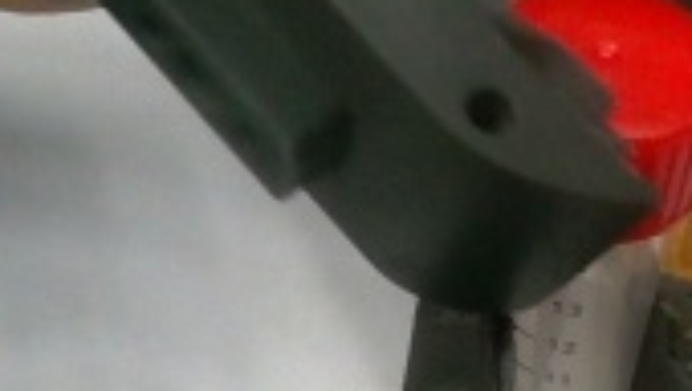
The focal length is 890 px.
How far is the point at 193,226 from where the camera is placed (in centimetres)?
26.7

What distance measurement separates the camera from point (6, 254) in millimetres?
268

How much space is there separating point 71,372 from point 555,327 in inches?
7.19

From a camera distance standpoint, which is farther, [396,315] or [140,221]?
[140,221]

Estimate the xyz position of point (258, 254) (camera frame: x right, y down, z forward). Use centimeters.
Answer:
(-2.4, 1.7, 25.7)

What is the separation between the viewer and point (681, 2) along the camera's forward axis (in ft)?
0.264

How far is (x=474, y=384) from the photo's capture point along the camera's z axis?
0.076m

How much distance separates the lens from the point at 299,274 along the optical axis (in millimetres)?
251

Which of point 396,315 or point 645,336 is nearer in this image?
point 645,336

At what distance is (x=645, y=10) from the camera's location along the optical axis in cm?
8.0

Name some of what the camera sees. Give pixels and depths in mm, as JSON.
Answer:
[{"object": "red cap", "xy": [632, 75], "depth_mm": 61}]

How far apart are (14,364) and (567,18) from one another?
0.661 feet

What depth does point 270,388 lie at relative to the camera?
8.91 inches

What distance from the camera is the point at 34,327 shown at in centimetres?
24.9

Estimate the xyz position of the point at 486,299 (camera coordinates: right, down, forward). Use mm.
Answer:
(11, 8, 70)

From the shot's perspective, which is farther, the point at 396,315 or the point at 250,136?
the point at 396,315

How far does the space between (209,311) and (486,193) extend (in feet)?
0.633

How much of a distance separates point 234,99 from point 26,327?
7.86 inches
